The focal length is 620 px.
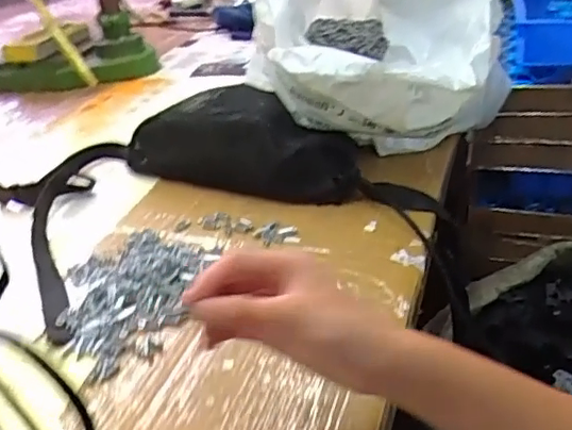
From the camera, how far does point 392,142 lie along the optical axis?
718 millimetres

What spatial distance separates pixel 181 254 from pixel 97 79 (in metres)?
0.598

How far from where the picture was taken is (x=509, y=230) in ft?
3.629

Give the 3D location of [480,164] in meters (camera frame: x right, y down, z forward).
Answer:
(0.330, -0.086, 1.051)

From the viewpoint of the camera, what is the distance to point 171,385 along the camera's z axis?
445mm

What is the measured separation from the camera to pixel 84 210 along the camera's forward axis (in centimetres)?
71.6

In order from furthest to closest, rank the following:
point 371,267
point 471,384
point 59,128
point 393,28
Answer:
1. point 59,128
2. point 393,28
3. point 371,267
4. point 471,384

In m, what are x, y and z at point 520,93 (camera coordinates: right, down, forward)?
(0.377, -0.196, 0.994)

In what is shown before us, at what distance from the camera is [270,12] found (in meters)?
0.655

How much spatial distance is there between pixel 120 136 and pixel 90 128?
101 millimetres

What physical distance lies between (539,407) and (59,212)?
540mm

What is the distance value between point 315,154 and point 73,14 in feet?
2.397

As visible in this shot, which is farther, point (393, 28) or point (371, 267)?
point (393, 28)

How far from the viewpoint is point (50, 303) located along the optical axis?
1.768 ft

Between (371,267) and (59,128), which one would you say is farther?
(59,128)

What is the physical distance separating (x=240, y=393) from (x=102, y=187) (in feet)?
1.235

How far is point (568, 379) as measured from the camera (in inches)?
28.60

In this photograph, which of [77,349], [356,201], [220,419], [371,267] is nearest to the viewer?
[220,419]

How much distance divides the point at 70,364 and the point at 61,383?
0.78 inches

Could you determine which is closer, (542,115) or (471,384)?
(471,384)

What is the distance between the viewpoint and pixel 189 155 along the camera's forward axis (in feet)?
2.280

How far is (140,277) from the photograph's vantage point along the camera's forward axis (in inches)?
21.48

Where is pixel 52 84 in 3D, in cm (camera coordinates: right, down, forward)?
(-44.0, -24.6, 117.7)
